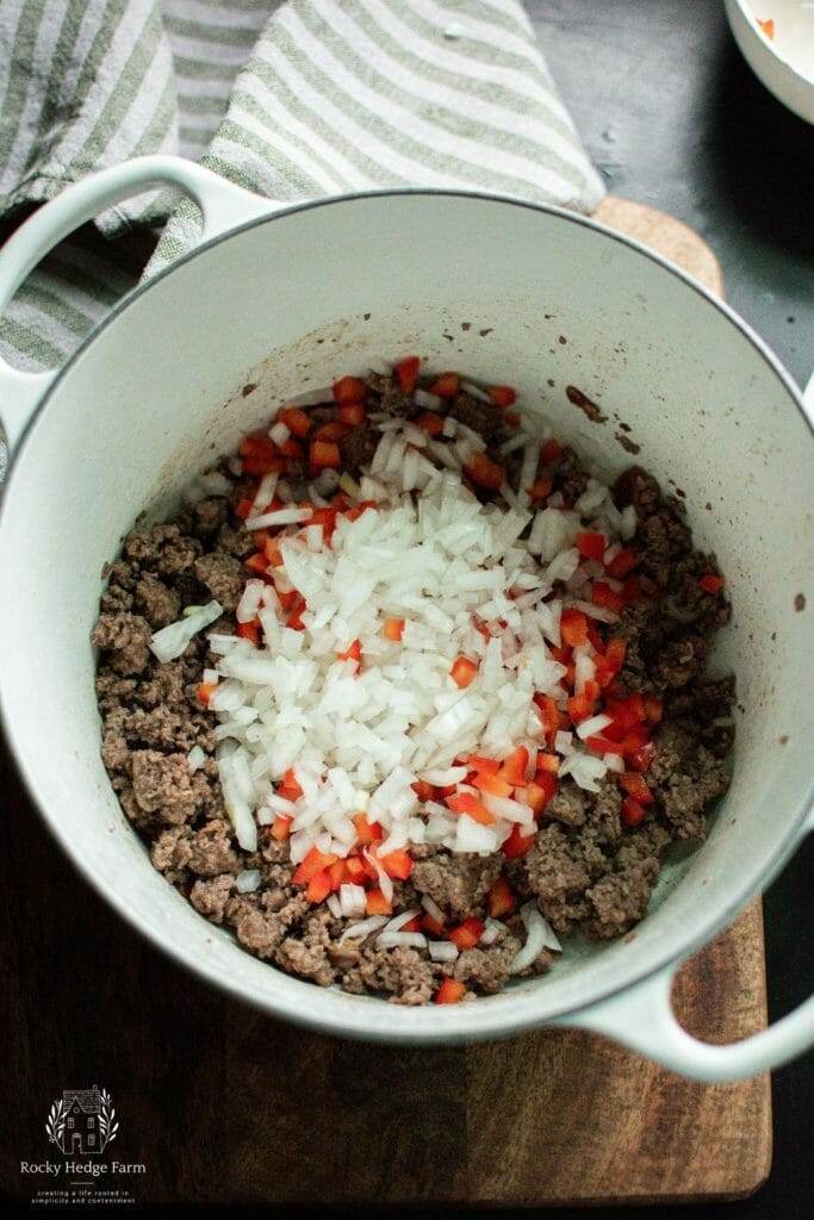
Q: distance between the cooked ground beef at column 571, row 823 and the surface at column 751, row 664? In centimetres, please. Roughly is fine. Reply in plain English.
About 8 centimeters, straight-line.
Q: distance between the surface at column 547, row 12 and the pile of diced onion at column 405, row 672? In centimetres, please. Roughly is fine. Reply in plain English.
About 28 centimeters, straight-line.
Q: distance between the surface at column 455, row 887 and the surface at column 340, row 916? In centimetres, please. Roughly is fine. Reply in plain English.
About 4 centimeters, straight-line.
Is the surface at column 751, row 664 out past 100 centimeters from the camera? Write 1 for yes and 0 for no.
0
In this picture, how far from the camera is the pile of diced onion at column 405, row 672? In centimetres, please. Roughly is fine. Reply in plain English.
About 58 centimeters from the camera.
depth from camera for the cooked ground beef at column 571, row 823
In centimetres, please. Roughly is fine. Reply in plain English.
I'd estimate 57 centimeters.
